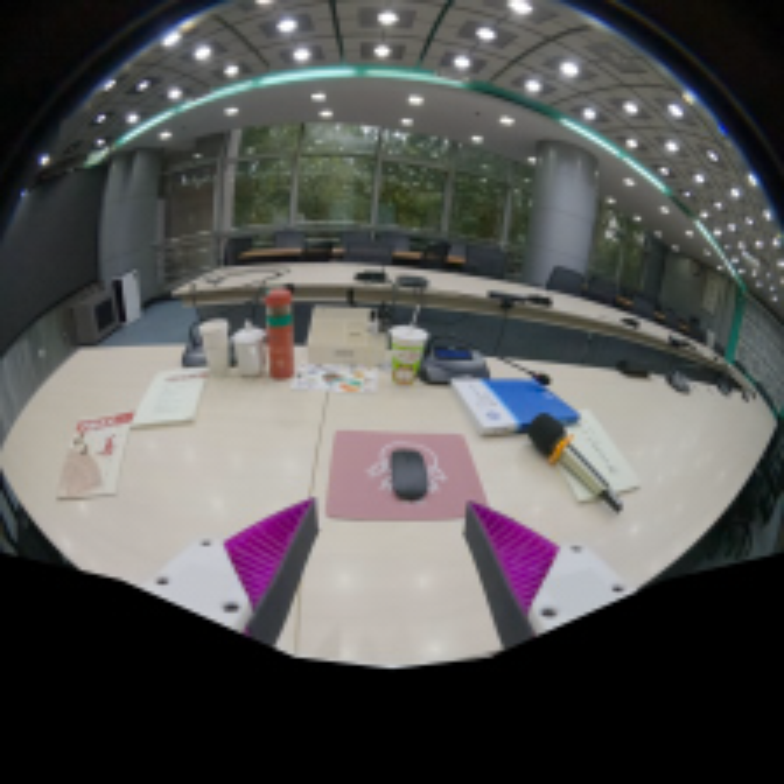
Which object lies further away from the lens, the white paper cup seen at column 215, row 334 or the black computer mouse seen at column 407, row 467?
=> white paper cup
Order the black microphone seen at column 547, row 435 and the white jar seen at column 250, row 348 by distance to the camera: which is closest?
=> black microphone
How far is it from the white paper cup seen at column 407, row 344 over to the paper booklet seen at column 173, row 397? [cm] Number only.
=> 59.3
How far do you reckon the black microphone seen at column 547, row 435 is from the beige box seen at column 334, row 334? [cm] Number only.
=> 62.0
